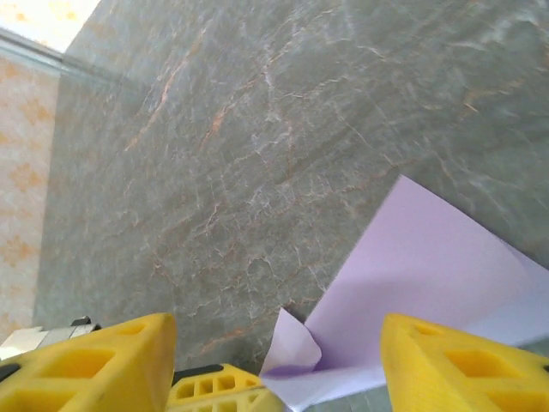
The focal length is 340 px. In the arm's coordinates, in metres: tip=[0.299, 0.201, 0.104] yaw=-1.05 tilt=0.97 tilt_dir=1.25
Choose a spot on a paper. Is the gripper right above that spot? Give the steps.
Paper: pixel (424, 261)
Where the gripper would land: (412, 306)
Gap right in the image ≈ 0.007 m
Gap up in the image ≈ 0.020 m
Image right, in the arm's axes = (cos(yaw), sin(yaw)) = (cos(-1.05), sin(-1.05)) = (0.498, -0.867)
Image up, in the arm's axes = (-sin(yaw), cos(yaw)) = (0.867, 0.498)
Move = gap right × image right + gap up × image up = 0.007 × (0.498, -0.867) + 0.020 × (0.867, 0.498) = (0.021, 0.004) m
Target = tip + move = (0.299, 0.201) + (0.021, 0.004) = (0.320, 0.205) m
Distance to move = √(0.021² + 0.004²) = 0.021 m
Lined up (within 0.02 m)? 0.021 ≥ 0.02, so no
